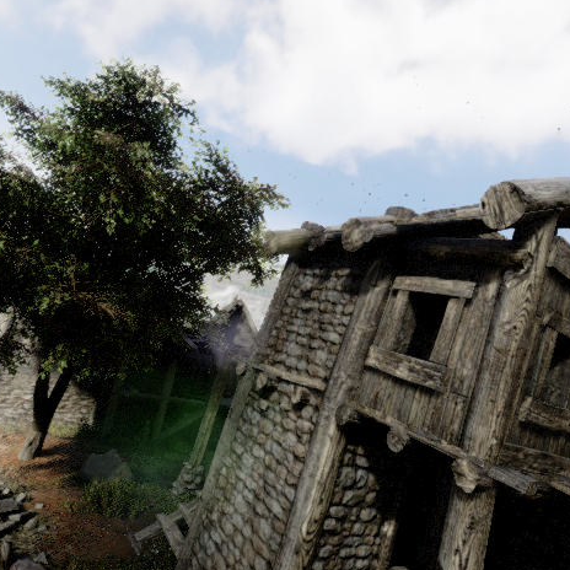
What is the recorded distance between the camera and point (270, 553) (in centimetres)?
630

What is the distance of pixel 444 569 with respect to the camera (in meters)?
4.46

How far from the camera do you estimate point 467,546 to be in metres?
4.41

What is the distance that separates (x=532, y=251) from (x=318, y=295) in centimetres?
378

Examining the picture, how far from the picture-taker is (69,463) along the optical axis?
13.6 meters

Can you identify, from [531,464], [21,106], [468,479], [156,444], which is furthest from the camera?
[156,444]

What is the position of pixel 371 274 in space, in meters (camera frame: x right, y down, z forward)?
(1.43, -0.17, 6.73)

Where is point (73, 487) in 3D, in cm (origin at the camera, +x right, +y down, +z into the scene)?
(-662, 630, 1188)

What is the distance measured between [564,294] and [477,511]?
3.06 meters

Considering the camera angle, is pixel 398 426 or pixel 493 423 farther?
pixel 398 426

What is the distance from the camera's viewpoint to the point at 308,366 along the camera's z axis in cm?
729

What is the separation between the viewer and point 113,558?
8.63m

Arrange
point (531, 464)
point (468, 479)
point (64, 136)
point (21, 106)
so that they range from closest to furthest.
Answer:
point (468, 479) → point (531, 464) → point (64, 136) → point (21, 106)

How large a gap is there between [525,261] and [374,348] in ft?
7.88

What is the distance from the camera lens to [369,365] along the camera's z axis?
6320mm

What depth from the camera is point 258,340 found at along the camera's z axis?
8658 mm

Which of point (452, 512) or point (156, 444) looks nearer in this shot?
point (452, 512)

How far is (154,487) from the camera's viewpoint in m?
12.8

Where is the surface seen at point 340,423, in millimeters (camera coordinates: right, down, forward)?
(830, 2112, 6102)

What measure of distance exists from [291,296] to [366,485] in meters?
3.83

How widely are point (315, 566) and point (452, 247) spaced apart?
205 inches

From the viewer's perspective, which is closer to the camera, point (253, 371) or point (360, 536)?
point (360, 536)

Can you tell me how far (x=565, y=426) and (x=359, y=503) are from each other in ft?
10.6
